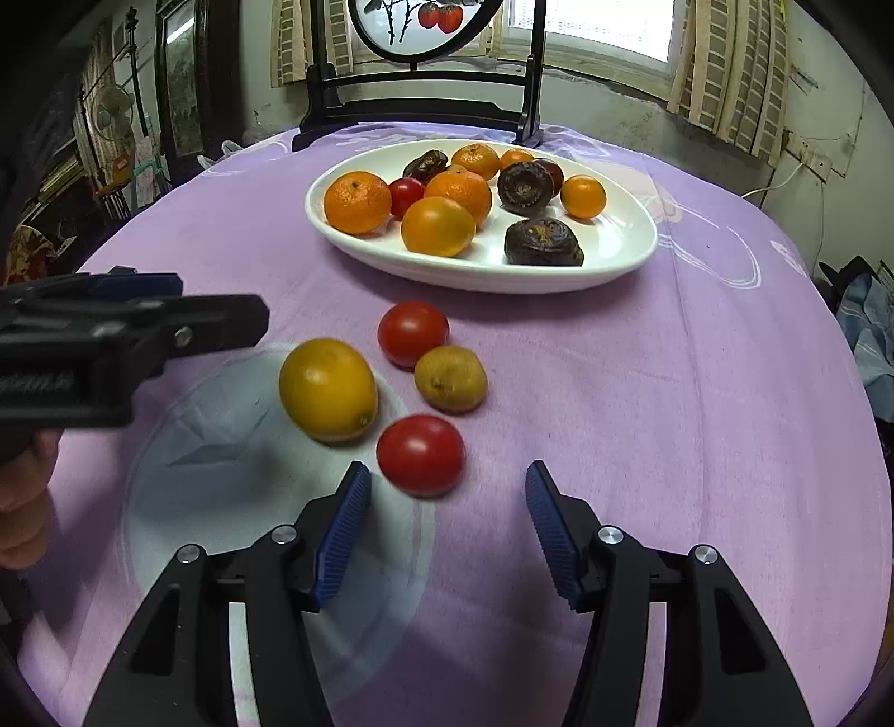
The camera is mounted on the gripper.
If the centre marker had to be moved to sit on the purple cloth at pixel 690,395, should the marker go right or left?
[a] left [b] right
[b] right
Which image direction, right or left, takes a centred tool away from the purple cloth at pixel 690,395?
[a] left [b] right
[a] left
